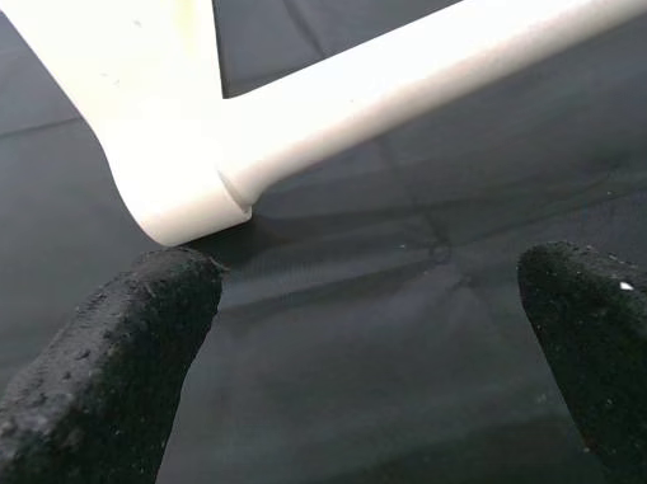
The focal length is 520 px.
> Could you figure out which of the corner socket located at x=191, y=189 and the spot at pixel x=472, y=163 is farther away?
The spot at pixel x=472, y=163
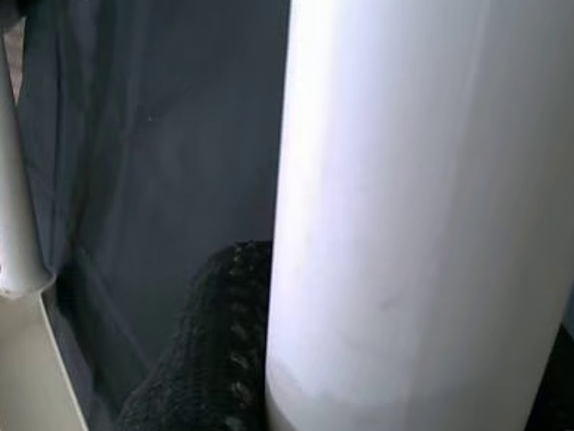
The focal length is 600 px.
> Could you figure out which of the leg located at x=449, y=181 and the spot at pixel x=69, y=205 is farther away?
The spot at pixel x=69, y=205
